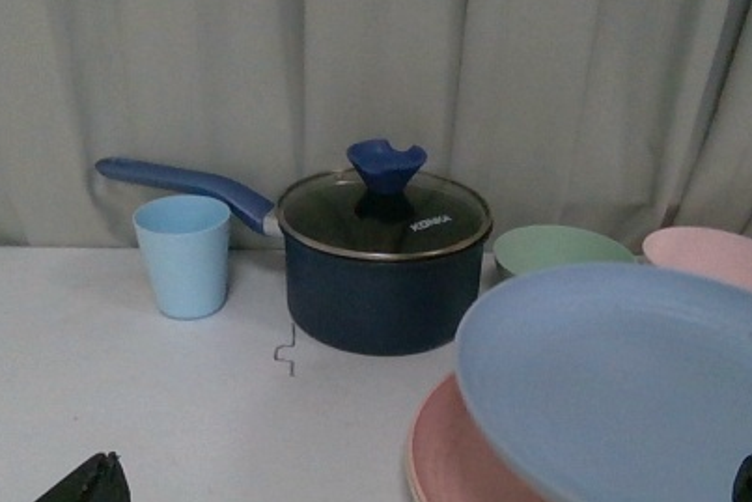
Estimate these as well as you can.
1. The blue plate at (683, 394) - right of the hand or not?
yes
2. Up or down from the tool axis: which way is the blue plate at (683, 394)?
down
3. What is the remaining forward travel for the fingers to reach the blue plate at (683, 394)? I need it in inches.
10.1
